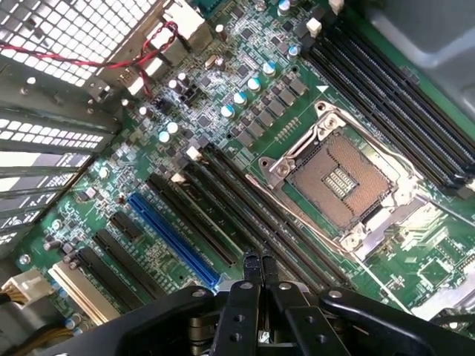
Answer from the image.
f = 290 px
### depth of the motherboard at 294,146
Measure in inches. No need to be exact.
8 inches

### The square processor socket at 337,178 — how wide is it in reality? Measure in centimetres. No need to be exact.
6 centimetres

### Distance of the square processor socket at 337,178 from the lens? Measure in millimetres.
205 millimetres

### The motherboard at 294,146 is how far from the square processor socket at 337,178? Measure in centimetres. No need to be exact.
4 centimetres

